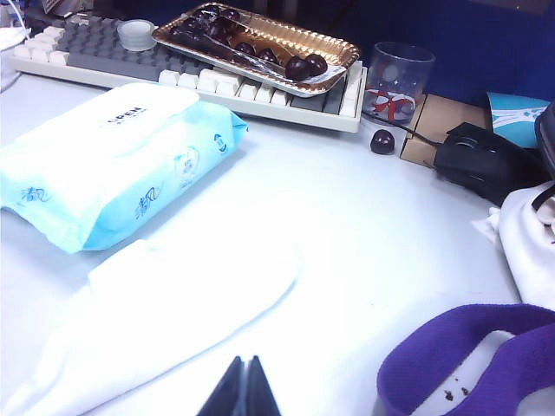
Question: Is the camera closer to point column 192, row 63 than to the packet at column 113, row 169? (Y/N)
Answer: N

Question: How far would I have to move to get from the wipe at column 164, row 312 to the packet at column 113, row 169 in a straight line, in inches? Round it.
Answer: Around 4 in.

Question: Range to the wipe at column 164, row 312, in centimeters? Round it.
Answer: It's about 25 cm away.

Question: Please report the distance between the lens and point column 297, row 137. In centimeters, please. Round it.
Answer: I'd say 48 cm.

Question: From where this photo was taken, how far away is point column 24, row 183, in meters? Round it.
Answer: That's 0.27 m.

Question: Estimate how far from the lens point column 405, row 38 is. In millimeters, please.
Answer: I'd say 548 mm.

